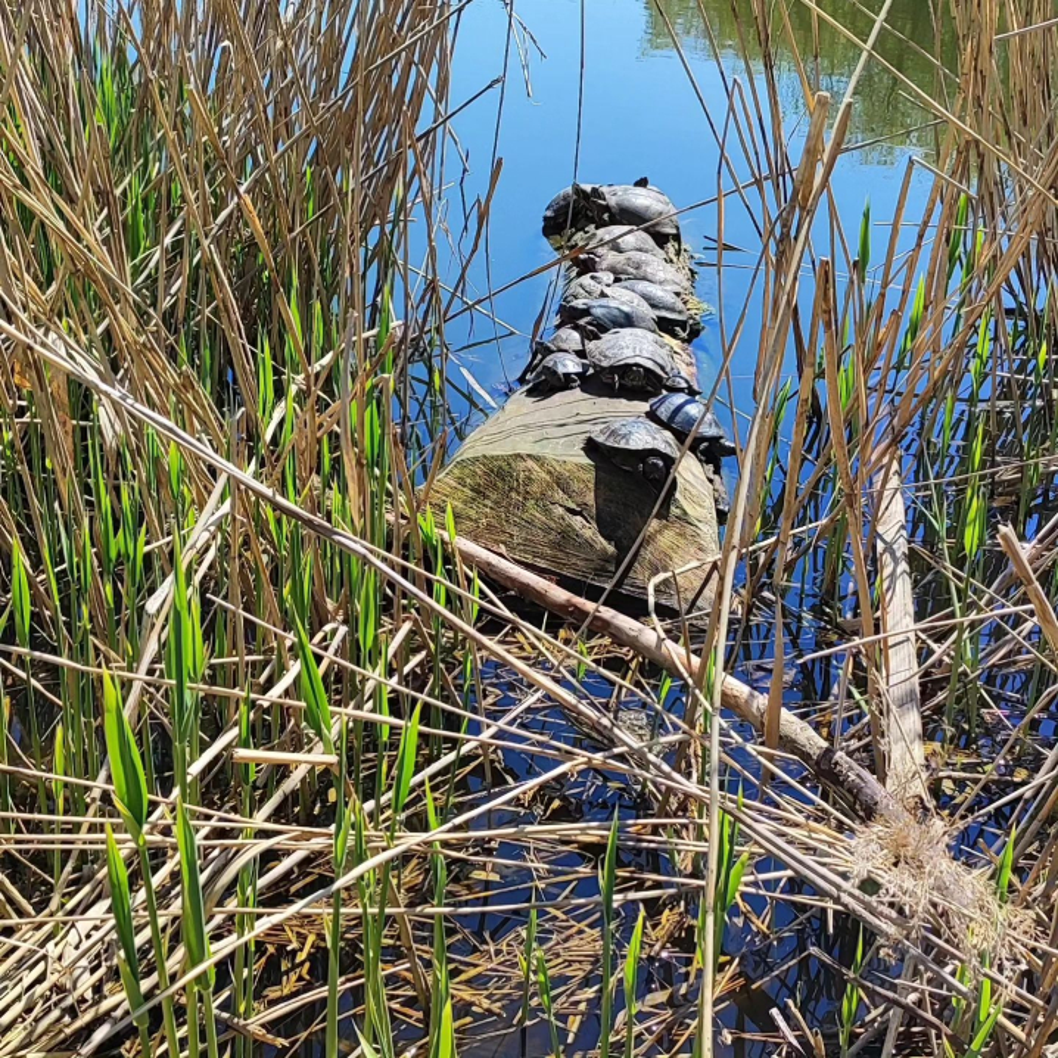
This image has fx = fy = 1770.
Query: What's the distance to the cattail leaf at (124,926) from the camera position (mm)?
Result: 2376
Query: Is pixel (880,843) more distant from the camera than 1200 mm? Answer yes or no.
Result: yes
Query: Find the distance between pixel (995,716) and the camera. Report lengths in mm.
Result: 3450
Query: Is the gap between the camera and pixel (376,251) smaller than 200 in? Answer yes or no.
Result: yes
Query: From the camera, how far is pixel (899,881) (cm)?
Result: 259.1
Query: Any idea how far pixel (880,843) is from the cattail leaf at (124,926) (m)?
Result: 1.110
